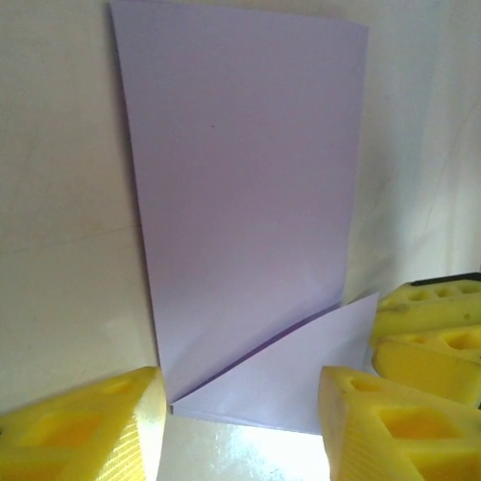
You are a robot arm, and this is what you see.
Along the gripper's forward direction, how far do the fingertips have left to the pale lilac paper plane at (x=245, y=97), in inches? 1.9
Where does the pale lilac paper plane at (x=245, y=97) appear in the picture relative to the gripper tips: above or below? above
